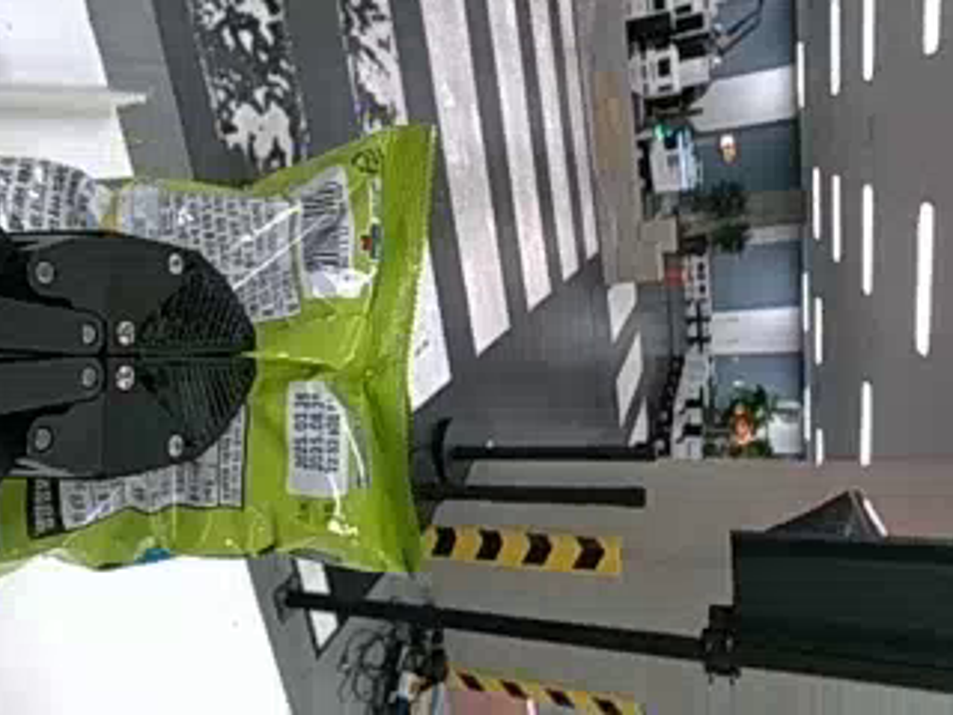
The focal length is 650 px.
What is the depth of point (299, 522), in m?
0.179
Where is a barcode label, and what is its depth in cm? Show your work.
Pixel: (317, 412)
Edge pixels: (320, 382), (320, 496)
Span in the image = 496 - 382 = 114 px
True span ~ 3.3 cm
Distance = focal length * true span / span in the image = 650 * 3.3 / 114 = 18.8 cm
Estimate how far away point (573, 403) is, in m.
5.037
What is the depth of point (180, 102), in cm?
154.9
